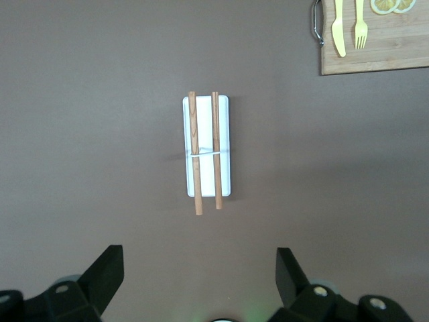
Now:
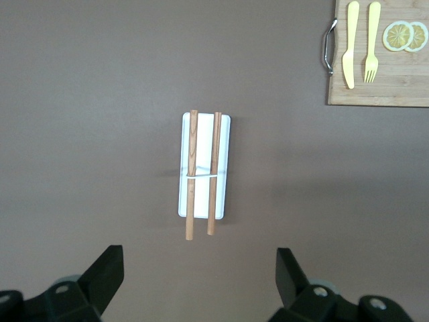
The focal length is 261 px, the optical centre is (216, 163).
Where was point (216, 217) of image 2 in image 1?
[223, 194]
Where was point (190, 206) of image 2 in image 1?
[197, 183]
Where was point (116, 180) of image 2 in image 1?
[126, 168]
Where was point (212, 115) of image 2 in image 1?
[209, 97]
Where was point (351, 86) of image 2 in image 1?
[343, 54]
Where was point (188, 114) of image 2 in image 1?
[187, 98]
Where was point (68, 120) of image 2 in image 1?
[76, 115]
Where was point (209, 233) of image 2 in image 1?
[217, 207]
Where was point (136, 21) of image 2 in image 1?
[129, 14]
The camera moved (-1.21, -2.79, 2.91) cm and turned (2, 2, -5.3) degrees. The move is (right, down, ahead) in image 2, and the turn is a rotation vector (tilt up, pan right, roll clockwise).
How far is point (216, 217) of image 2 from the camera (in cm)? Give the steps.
Match in image 1: (223, 194)
Lens distortion: small
Corrected for the turn = (223, 194) rotated by (-2, -2, 5.3) degrees = (211, 203)
Parallax in y = 203 - 217 = -14 px
Pixels from centre = 203 - 163 = 40 px
Depth = (focal length * move down - pixels from centre * move ahead) / parallax = (261 * (-2.79) - 40 * 2.91) / (-14) = (-728.19 - 116.4) / (-14) = -844.59 / (-14) = 60.3 cm
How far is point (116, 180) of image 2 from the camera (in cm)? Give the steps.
Match in image 1: (126, 168)
Lens distortion: small
Corrected for the turn = (126, 168) rotated by (-2, -2, 5.3) degrees = (115, 168)
Parallax in y = 168 - 180 = -12 px
Pixels from centre = 168 - 163 = 5 px
Depth = (focal length * move down - pixels from centre * move ahead) / parallax = (261 * (-2.79) - 5 * 2.91) / (-12) = (-728.19 - 14.55) / (-12) = -742.74 / (-12) = 61.9 cm
